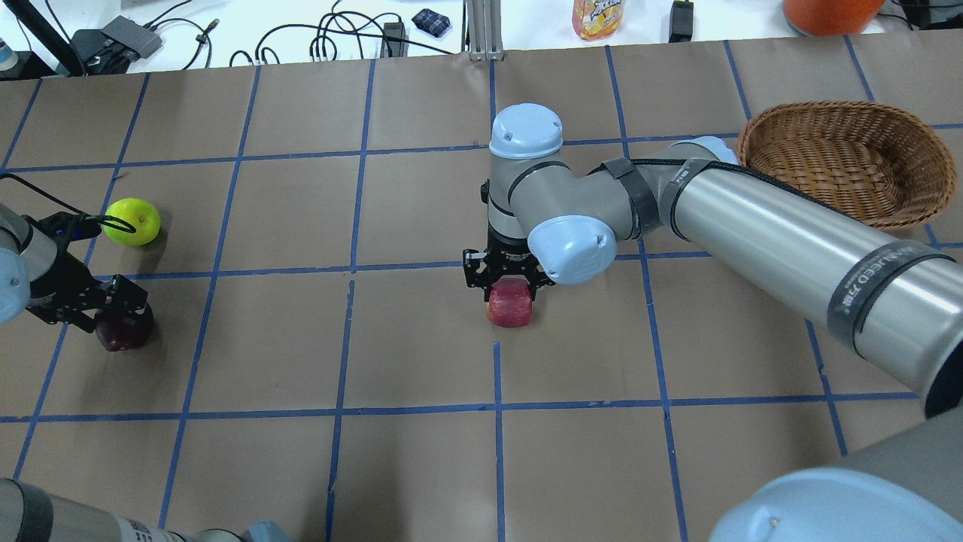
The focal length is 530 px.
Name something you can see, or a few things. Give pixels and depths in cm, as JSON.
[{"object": "small dark blue pouch", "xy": [435, 24], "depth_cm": 120.3}, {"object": "grey usb hub", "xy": [137, 38], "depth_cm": 122.7}, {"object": "yellow juice bottle", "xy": [592, 19], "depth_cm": 114.3}, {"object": "black power adapter", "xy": [681, 13], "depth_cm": 117.4}, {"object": "aluminium frame post", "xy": [483, 17], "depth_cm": 97.3}]
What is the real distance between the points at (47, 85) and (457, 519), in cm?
121.9
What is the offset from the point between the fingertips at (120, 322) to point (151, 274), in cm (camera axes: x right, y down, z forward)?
-0.3, -7.5, 8.2
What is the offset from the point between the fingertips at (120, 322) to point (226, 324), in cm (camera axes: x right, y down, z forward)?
14.9, 0.7, 3.7
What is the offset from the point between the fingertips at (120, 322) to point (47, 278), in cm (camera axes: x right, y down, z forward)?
0.5, -7.2, -14.5
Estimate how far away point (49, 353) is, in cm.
86.1
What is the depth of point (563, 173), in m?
0.53
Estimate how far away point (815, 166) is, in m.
0.90
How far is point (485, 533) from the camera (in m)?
0.72
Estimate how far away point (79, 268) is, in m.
0.72
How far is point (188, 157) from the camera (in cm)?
101.1
